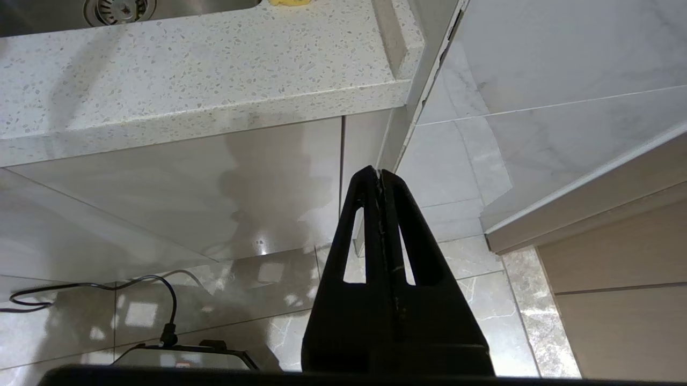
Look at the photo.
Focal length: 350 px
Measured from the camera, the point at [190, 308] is 38.4 inches away.
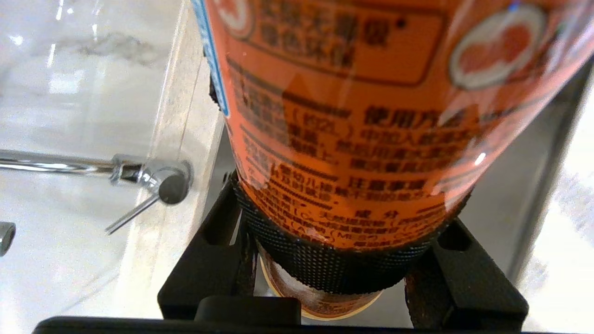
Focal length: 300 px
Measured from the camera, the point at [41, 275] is 17.2 inches away.
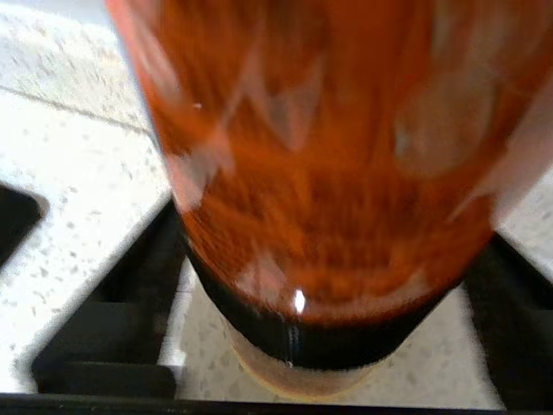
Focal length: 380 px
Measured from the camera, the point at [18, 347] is 5.2 inches away.
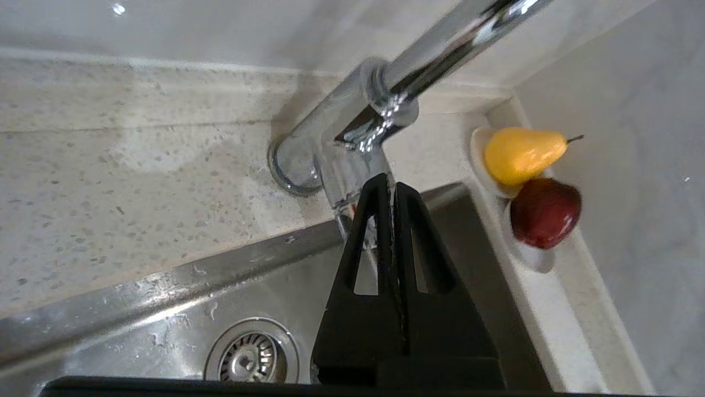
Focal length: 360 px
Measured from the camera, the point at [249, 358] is 17.1 inches away.
